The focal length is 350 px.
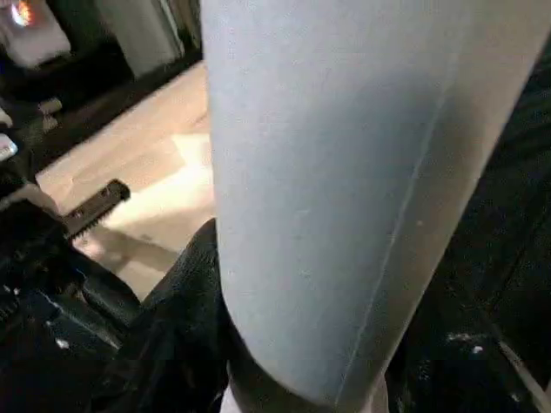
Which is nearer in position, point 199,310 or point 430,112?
point 430,112

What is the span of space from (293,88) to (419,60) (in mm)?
14

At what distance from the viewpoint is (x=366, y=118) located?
42 mm

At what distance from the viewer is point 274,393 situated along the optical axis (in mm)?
76

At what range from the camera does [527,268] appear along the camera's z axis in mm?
179

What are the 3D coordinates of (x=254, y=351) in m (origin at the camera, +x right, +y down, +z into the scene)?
(-0.004, 0.030, 0.071)

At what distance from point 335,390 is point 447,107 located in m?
0.060

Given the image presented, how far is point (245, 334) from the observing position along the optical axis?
0.070 meters

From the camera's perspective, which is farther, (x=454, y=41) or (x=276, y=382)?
(x=276, y=382)

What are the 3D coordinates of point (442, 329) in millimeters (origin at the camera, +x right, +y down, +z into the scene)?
(31, 23, 63)

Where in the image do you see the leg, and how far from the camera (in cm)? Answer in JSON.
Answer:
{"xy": [329, 172], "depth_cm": 4.6}

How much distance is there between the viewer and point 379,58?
1.51 inches

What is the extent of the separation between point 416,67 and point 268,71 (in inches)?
0.67

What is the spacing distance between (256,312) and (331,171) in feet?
0.106

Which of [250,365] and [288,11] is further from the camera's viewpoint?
[250,365]

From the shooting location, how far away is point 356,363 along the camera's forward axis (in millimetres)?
67

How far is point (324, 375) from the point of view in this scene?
0.226ft

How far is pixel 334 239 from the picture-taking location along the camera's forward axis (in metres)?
0.052
